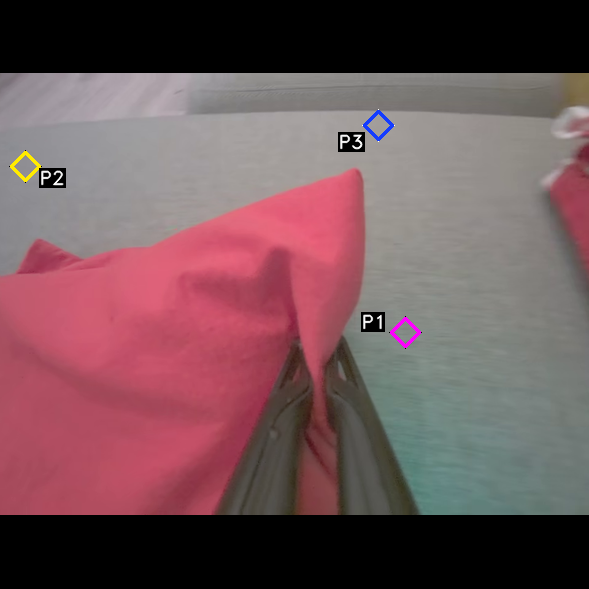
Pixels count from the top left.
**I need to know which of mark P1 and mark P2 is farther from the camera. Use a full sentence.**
Of the two, mark P1 and mark P2, the farther is mark P2.

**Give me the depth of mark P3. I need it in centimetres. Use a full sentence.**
From the lens, mark P3 is about 26.2 centimeters away.

